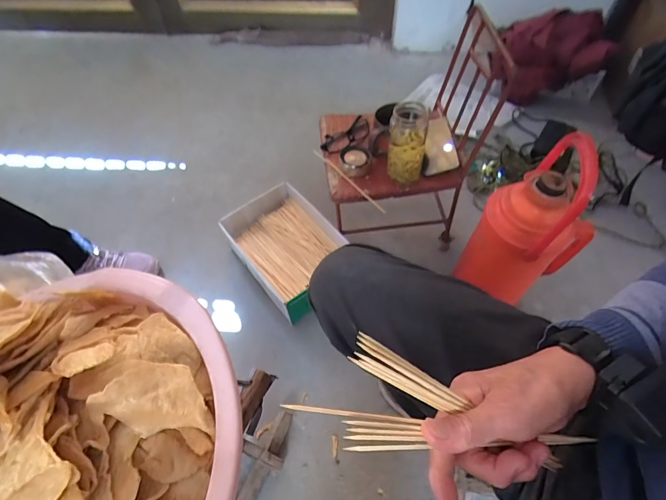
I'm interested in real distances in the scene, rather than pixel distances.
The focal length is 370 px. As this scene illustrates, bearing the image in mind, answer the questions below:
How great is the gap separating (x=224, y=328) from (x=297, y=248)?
0.249 metres

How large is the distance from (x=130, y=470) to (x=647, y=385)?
1.323ft

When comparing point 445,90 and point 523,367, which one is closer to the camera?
point 523,367

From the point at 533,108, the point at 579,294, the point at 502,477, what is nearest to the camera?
the point at 502,477

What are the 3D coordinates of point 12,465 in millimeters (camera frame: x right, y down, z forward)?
(-241, 162, 275)

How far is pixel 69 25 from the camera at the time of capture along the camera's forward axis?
1306mm

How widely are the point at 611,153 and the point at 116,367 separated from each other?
1402 millimetres

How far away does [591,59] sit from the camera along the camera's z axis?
1.235 meters

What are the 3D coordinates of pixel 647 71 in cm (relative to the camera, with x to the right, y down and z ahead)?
(73.2, -41.5, 84.9)

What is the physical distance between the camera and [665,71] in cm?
81.8

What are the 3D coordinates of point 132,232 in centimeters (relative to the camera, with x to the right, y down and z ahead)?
(-54.0, -4.7, 98.7)

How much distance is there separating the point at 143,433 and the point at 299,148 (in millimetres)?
1040

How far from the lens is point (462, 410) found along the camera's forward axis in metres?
0.260

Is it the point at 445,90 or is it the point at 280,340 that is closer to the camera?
the point at 280,340

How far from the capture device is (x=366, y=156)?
0.732 m

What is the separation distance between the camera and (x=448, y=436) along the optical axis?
0.243 m

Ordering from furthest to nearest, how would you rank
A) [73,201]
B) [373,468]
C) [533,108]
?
[533,108] → [73,201] → [373,468]

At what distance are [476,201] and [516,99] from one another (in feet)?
1.377

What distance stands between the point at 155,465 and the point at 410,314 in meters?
0.282

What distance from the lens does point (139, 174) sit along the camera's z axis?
1.015 metres

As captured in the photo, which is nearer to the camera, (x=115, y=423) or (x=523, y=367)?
(x=523, y=367)

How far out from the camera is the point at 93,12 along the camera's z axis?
126.7 centimetres

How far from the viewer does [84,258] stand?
807 millimetres
